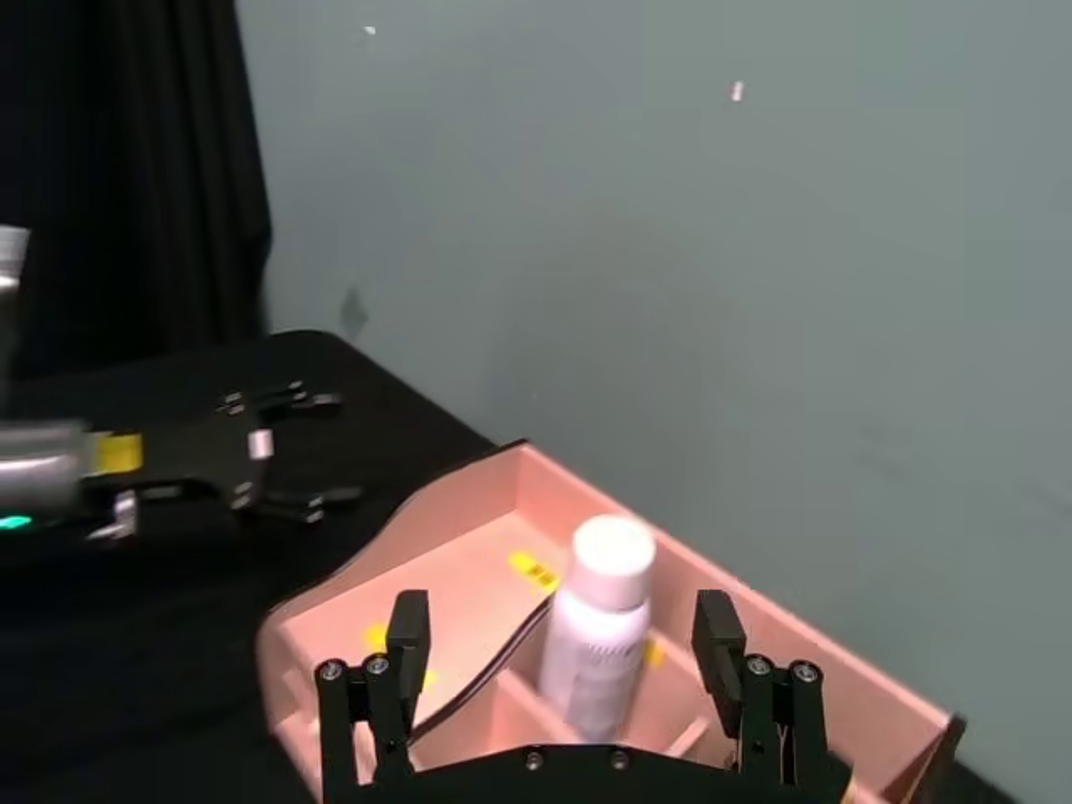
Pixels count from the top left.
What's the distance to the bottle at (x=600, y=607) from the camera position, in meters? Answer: 0.274 meters
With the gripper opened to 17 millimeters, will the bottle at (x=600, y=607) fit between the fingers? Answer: nope
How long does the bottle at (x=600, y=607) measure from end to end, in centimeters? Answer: 10.3 centimeters
